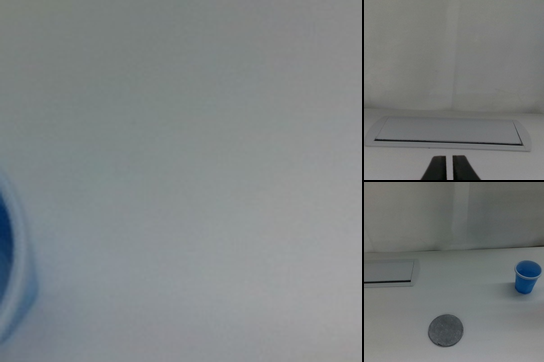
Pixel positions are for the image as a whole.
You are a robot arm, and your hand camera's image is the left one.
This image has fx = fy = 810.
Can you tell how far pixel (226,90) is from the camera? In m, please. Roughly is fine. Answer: Roughly 0.32 meters.
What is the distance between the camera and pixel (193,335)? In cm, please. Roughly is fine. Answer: Roughly 30 centimeters.
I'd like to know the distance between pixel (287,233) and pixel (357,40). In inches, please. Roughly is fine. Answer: Roughly 3 inches.
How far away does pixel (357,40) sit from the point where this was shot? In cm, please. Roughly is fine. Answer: Roughly 32 centimeters.
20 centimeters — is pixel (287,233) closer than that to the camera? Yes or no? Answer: No.
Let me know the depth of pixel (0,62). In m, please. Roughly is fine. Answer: Roughly 0.32 meters.
